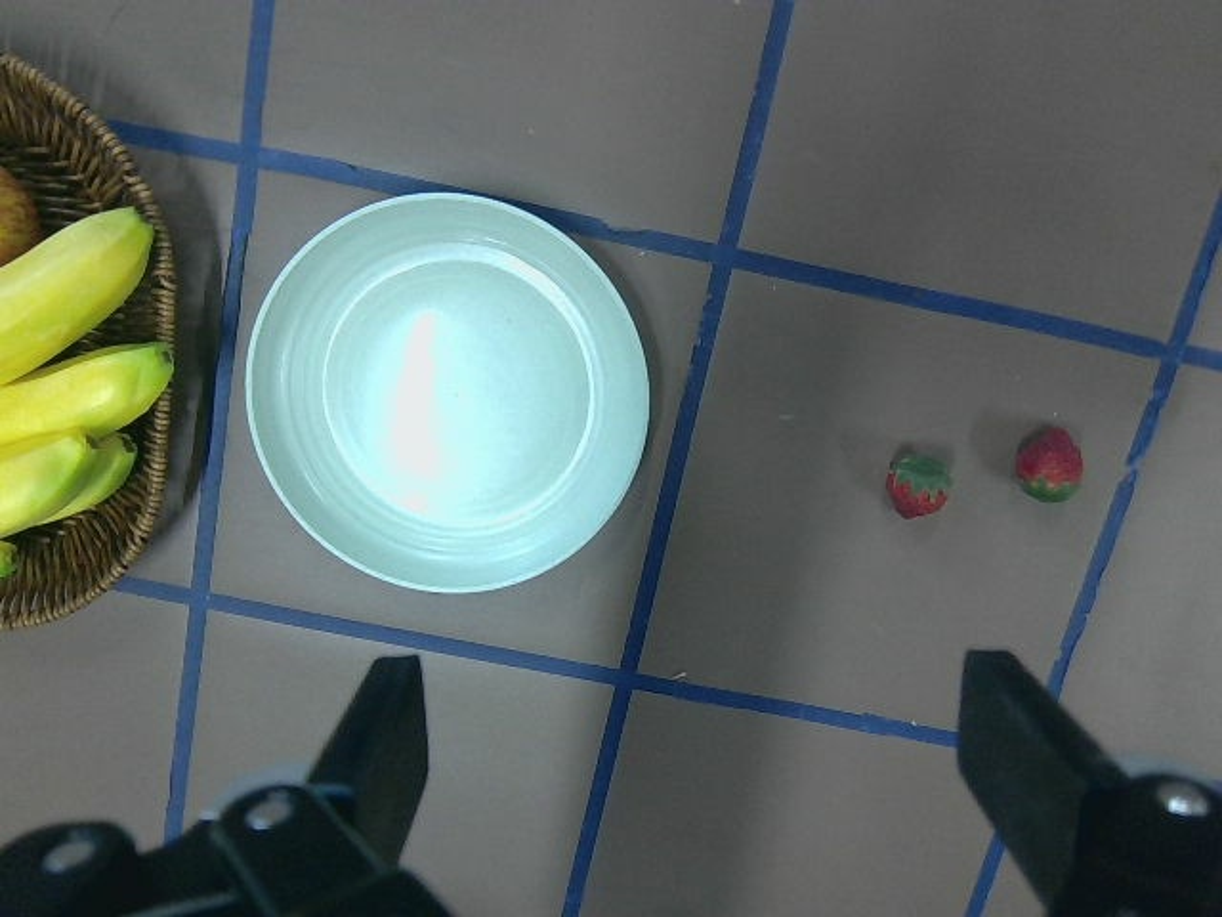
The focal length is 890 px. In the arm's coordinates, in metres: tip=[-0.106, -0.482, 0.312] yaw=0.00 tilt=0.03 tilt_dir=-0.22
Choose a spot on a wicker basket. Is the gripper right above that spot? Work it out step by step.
Wicker basket: pixel (79, 172)
Spot straight below the gripper: (645, 410)
Gap right in the image ≈ -0.268 m
Gap up in the image ≈ 0.119 m
Image right, in the arm's axes = (cos(yaw), sin(yaw)) = (cos(0.00), sin(0.00)) = (1.000, 0.000)
Image up, in the arm's axes = (-sin(yaw), cos(yaw)) = (0.000, 1.000)
Move = gap right × image right + gap up × image up = -0.268 × (1.000, 0.000) + 0.119 × (0.000, 1.000) = (-0.268, 0.119) m
New position = tip + move = (-0.106, -0.482) + (-0.268, 0.119) = (-0.374, -0.363) m
Distance to move = √((-0.268)² + 0.119²) = 0.293 m
Lined up (within 0.02 m)? 0.293 ≥ 0.02, so no
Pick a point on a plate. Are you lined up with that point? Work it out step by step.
Plate: pixel (447, 381)
Spot straight below the gripper: (645, 410)
Gap right in the image ≈ -0.099 m
Gap up in the image ≈ 0.014 m
Image right, in the arm's axes = (cos(yaw), sin(yaw)) = (cos(0.00), sin(0.00)) = (1.000, 0.000)
Image up, in the arm's axes = (-sin(yaw), cos(yaw)) = (0.000, 1.000)
Move = gap right × image right + gap up × image up = -0.099 × (1.000, 0.000) + 0.014 × (0.000, 1.000) = (-0.099, 0.014) m
New position = tip + move = (-0.106, -0.482) + (-0.099, 0.014) = (-0.205, -0.468) m
Distance to move = √((-0.099)² + 0.014²) = 0.100 m
Lined up (within 0.02 m)? 0.100 ≥ 0.02, so no
